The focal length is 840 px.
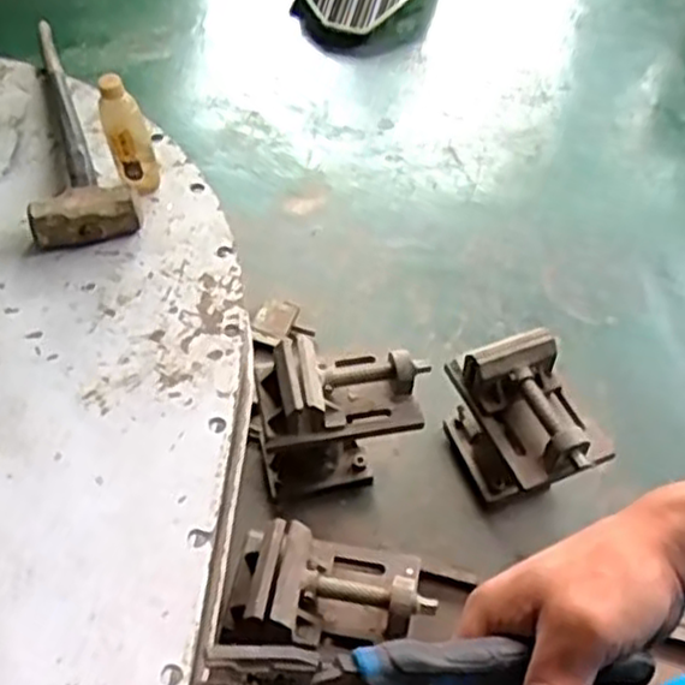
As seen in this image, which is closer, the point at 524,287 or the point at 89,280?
the point at 89,280

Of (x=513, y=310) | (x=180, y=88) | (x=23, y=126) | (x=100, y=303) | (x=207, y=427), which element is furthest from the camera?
(x=180, y=88)

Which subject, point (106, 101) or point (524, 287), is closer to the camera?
point (106, 101)

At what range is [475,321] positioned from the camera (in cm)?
186.1

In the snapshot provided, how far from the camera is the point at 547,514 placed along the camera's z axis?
1.57 m

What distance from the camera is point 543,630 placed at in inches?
13.91

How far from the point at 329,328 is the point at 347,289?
15.8 centimetres

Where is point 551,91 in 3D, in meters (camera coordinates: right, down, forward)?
(0.578, -0.695, 2.320)

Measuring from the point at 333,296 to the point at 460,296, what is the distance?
29.2cm

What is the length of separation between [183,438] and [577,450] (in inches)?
24.53

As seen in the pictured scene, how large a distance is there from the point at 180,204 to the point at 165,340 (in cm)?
24.7

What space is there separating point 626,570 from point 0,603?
75.1 cm

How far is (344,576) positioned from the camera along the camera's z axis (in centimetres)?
123.8

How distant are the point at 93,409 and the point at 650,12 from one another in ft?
7.26

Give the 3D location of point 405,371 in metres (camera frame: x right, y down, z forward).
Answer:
(0.107, 0.050, 1.433)

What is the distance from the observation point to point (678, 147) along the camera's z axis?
2.20m

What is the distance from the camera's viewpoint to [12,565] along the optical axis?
0.93 meters

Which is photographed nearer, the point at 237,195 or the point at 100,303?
the point at 100,303

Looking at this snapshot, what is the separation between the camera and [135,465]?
1009mm

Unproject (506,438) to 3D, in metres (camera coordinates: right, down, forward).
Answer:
(0.272, 0.158, 1.412)

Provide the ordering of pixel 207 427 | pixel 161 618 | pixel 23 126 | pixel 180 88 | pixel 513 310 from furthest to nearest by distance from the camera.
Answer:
1. pixel 180 88
2. pixel 513 310
3. pixel 23 126
4. pixel 207 427
5. pixel 161 618

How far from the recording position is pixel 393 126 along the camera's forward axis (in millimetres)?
2216

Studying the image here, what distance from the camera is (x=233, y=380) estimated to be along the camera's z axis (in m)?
1.08
